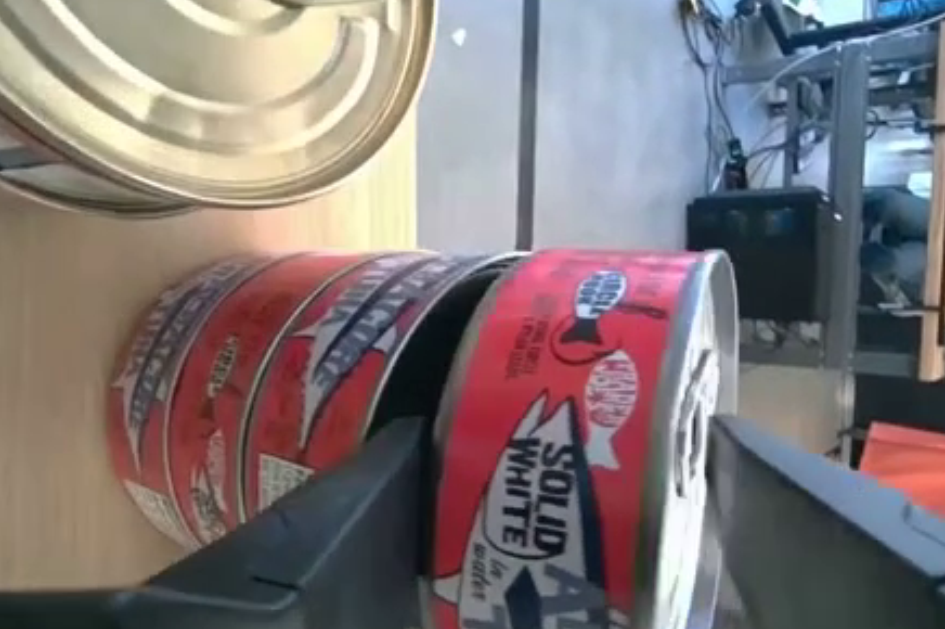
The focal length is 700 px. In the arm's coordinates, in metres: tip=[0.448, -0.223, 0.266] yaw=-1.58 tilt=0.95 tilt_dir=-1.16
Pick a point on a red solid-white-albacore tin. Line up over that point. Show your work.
Red solid-white-albacore tin: pixel (573, 478)
Spot straight below the gripper: (174, 385)
Gap right in the image ≈ -0.016 m (measured in the arm's xy plane; from this camera angle, the point appears right of the landing spot)
Gap up in the image ≈ -0.001 m
Image right, in the arm's axes = (cos(yaw), sin(yaw)) = (cos(-1.58), sin(-1.58)) = (-0.009, -1.000)
Image up, in the arm's axes = (-sin(yaw), cos(yaw)) = (1.000, -0.009)
Move = gap right × image right + gap up × image up = -0.016 × (-0.009, -1.000) + (-0.001) × (1.000, -0.009) = (-0.001, 0.016) m
Goal = tip + move = (0.448, -0.223) + (-0.001, 0.016) = (0.447, -0.207) m
Distance to move = √((-0.001)² + 0.016²) = 0.016 m
Lined up already (within 0.02 m)? 0.016 < 0.02, so yes
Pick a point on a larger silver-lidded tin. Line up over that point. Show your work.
Larger silver-lidded tin: pixel (131, 50)
Spot straight below the gripper: (174, 385)
Gap right in the image ≈ -0.051 m
Gap up in the image ≈ 0.055 m
Image right, in the arm's axes = (cos(yaw), sin(yaw)) = (cos(-1.58), sin(-1.58)) = (-0.009, -1.000)
Image up, in the arm's axes = (-sin(yaw), cos(yaw)) = (1.000, -0.009)
Move = gap right × image right + gap up × image up = -0.051 × (-0.009, -1.000) + 0.055 × (1.000, -0.009) = (0.055, 0.051) m
Goal = tip + move = (0.448, -0.223) + (0.055, 0.051) = (0.503, -0.172) m
Distance to move = √(0.055² + 0.051²) = 0.075 m
Lined up already (within 0.02 m)? 0.075 ≥ 0.02, so no
